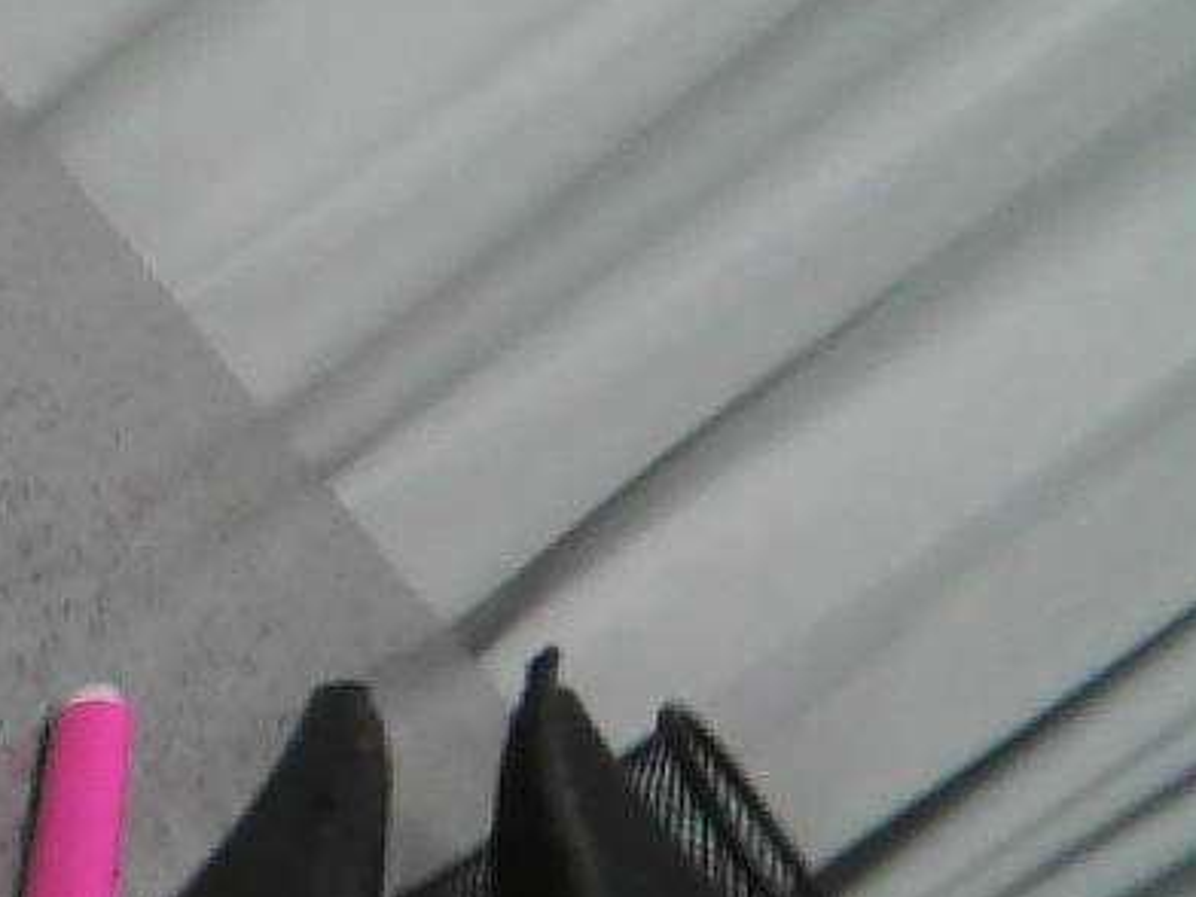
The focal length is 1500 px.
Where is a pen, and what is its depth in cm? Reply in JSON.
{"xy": [71, 871], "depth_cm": 27.1}
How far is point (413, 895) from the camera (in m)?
0.418
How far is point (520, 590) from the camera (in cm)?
70.7
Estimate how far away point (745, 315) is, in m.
0.640
